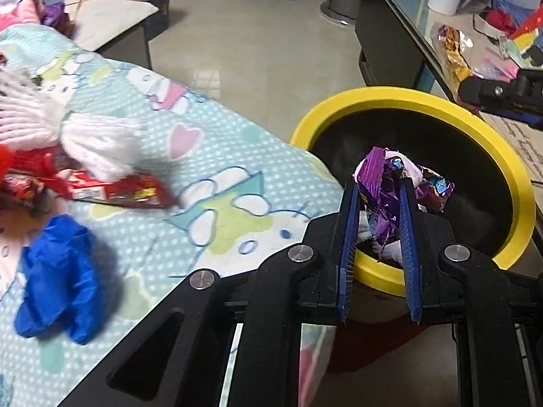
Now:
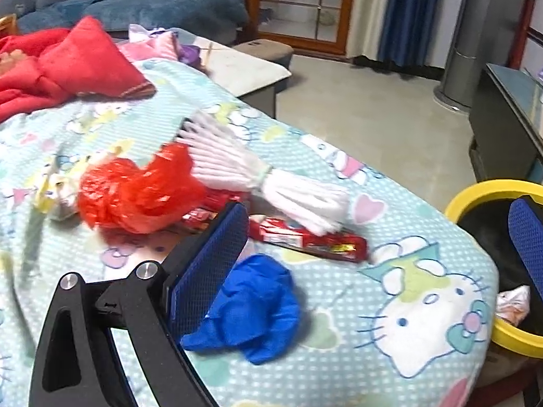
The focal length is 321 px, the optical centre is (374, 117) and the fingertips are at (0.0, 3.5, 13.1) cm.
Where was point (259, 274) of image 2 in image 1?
[53, 239]
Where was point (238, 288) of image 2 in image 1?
[35, 259]
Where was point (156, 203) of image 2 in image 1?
out of view
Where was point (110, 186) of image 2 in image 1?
out of view
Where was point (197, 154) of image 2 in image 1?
[6, 116]
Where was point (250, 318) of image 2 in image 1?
[49, 292]
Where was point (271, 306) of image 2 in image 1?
[69, 274]
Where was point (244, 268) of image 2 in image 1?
[42, 235]
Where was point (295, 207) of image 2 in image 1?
[85, 154]
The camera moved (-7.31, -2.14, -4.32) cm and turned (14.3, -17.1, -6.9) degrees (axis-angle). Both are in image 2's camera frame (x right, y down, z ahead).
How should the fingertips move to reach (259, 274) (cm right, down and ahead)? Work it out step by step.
Match in image 1: (53, 239)
Lens distortion: too large to triangulate
Estimated depth ≈ 16.4 cm
Right of the camera ≈ -6.8 cm
Down from the camera ≈ 9.2 cm
Offset = (right, down, depth) - fingertips = (-6.8, 9.2, 16.4) - (0.0, 3.5, 13.1) = (-6.8, 5.7, 3.3) cm
If I closed now, would that point be between the fingertips? no
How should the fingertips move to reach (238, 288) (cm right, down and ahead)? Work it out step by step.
Match in image 1: (35, 259)
Lens distortion: too large to triangulate
Estimated depth ≈ 15.1 cm
Right of the camera ≈ -7.7 cm
Down from the camera ≈ 9.7 cm
Offset = (right, down, depth) - fingertips = (-7.7, 9.7, 15.1) - (0.0, 3.5, 13.1) = (-7.7, 6.2, 2.0) cm
If I closed now, would that point be between the fingertips? no
